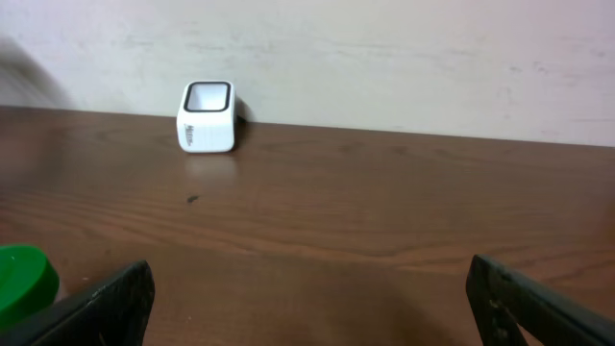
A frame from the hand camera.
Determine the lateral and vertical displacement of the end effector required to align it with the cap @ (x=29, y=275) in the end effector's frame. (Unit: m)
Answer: left 0.173, then down 0.068
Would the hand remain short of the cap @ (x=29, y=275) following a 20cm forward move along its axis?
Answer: Nope.
